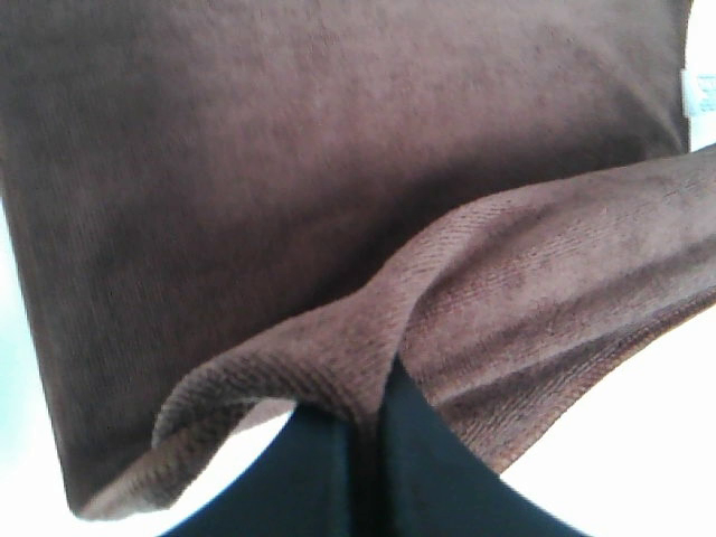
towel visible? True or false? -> true
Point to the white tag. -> [699, 92]
